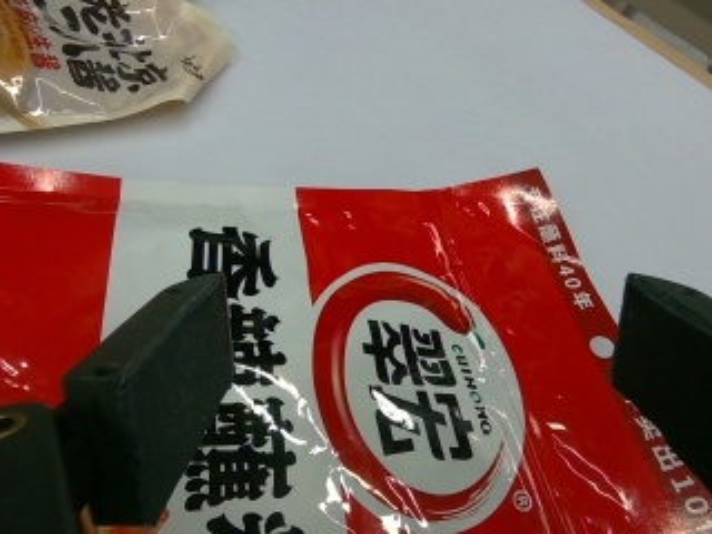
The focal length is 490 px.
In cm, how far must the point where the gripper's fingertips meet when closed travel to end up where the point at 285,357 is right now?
4.9

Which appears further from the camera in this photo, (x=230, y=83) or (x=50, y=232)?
(x=230, y=83)

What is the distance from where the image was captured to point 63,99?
171mm

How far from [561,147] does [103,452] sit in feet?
0.784

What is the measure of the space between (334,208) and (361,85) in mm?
82

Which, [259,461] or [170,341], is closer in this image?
[170,341]

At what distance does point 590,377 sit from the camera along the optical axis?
0.494ft

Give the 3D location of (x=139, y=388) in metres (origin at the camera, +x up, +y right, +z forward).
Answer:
(-0.016, -0.029, 0.065)

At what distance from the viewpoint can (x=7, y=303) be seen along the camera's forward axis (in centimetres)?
11.6

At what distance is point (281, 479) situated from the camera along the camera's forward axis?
12.1 cm

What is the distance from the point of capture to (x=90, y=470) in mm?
65

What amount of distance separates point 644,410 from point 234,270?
11.4 centimetres

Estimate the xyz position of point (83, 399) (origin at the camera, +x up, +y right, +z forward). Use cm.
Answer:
(-1.7, -3.4, 6.3)

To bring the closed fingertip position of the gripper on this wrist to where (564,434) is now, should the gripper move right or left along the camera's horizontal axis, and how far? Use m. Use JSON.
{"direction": "right", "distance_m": 0.047}

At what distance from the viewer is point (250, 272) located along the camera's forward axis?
15.2 cm

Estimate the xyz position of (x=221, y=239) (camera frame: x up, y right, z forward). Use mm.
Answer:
(9, -42, 155)

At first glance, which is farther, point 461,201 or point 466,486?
point 461,201

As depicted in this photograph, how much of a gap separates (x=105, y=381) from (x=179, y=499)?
61mm

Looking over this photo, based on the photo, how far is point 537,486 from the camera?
0.131 meters

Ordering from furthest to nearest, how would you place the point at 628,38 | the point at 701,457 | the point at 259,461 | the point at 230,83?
the point at 628,38 → the point at 230,83 → the point at 259,461 → the point at 701,457

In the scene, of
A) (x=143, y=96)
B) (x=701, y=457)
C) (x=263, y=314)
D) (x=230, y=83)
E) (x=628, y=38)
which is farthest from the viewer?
(x=628, y=38)

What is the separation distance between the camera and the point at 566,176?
0.228 meters

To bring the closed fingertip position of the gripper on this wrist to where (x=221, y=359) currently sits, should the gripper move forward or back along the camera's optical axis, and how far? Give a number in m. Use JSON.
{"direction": "back", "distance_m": 0.019}

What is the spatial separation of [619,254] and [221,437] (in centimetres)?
17.7

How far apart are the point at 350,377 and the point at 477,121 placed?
0.153m

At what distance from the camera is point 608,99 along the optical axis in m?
0.281

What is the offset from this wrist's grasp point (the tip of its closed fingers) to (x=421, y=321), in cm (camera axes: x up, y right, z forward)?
(-1.1, 0.7, 4.6)
